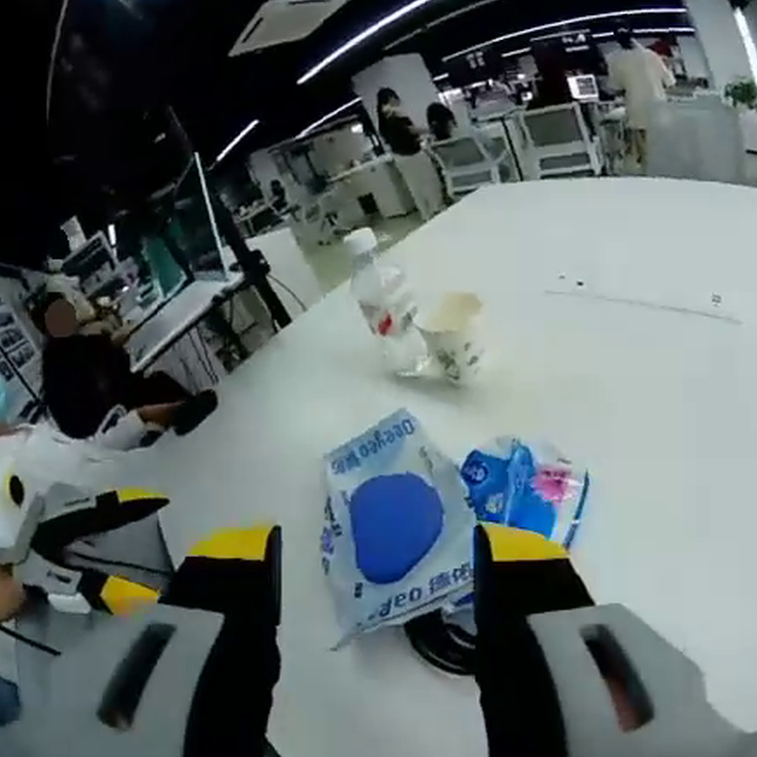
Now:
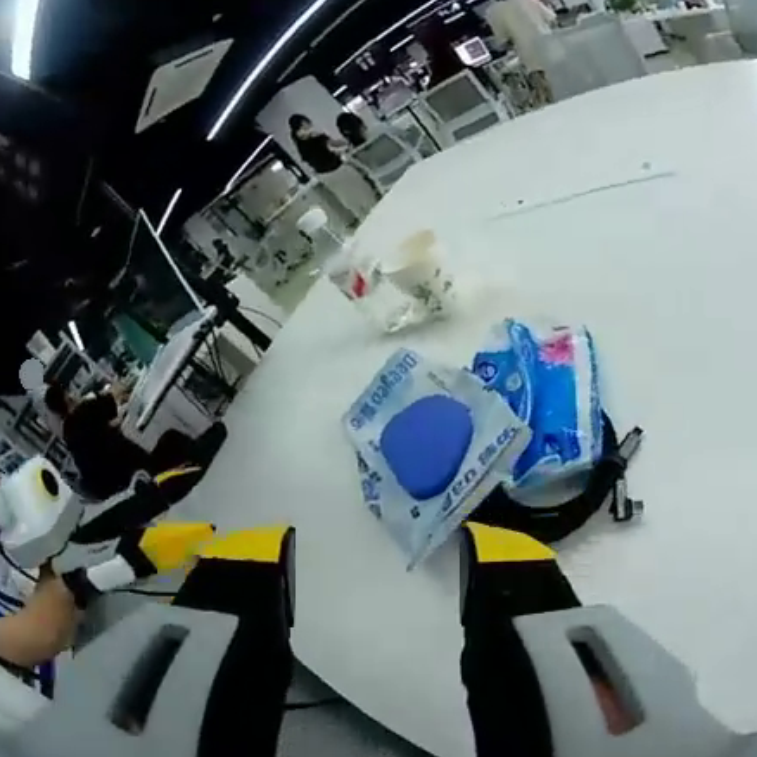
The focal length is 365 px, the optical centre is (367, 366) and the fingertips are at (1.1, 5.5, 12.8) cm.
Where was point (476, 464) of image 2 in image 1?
[425, 584]
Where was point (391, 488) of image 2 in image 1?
[346, 551]
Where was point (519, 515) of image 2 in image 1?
[446, 635]
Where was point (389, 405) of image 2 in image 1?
[373, 463]
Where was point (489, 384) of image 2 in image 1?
[473, 493]
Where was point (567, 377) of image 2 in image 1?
[549, 518]
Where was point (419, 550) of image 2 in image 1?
[346, 636]
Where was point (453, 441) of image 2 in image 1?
[417, 537]
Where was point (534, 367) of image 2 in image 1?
[522, 494]
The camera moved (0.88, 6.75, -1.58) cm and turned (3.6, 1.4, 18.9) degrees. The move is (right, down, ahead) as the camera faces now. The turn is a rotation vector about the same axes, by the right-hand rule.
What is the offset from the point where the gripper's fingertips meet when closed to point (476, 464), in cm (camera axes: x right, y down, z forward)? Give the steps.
In image 1: (425, 584)
Lens distortion: too large to triangulate
Depth ≈ 19.3 cm
Right of the camera ≈ 6.1 cm
Down from the camera ≈ 5.5 cm
Offset = (right, down, depth) - fingertips = (6.1, 5.5, 19.3) - (1.1, 5.5, 12.8) = (5.0, 0.0, 6.5) cm
If I closed now, would that point be between the fingertips? no
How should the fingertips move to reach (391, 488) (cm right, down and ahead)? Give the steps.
In image 1: (346, 551)
Lens distortion: too large to triangulate
Depth ≈ 27.5 cm
Right of the camera ≈ 1.9 cm
Down from the camera ≈ 9.6 cm
Offset = (right, down, depth) - fingertips = (1.9, 9.6, 27.5) - (1.1, 5.5, 12.8) = (0.8, 4.1, 14.7) cm
If I closed now, would that point be between the fingertips? no
